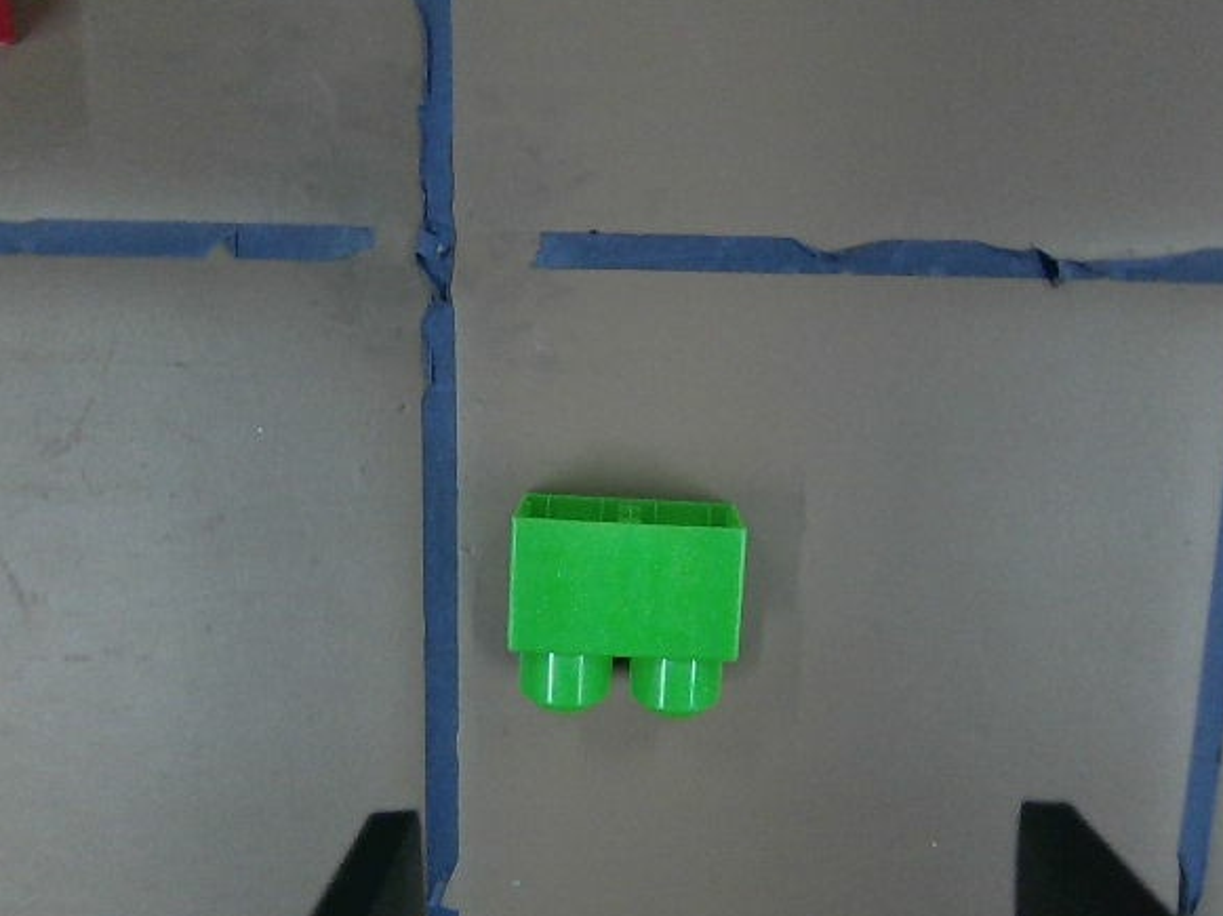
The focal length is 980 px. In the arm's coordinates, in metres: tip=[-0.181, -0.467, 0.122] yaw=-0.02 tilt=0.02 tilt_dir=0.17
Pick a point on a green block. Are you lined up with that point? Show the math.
Green block: pixel (617, 575)
Spot straight below the gripper: (679, 649)
Error right in the picture: about -0.015 m
Error up in the picture: about 0.021 m
Picture right, in the arm's axes = (cos(yaw), sin(yaw)) = (cos(-0.02), sin(-0.02)) = (1.000, -0.020)
Picture up, in the arm's axes = (-sin(yaw), cos(yaw)) = (0.020, 1.000)
Move = error right * picture right + error up * picture up = -0.015 * (1.000, -0.020) + 0.021 * (0.020, 1.000) = (-0.015, 0.021) m
Goal = tip + move = (-0.181, -0.467) + (-0.015, 0.021) = (-0.196, -0.446) m
Length of the move = sqrt((-0.015)^2 + 0.021^2) = 0.026 m
Lined up (within 0.02 m)? 0.026 >= 0.02, so no
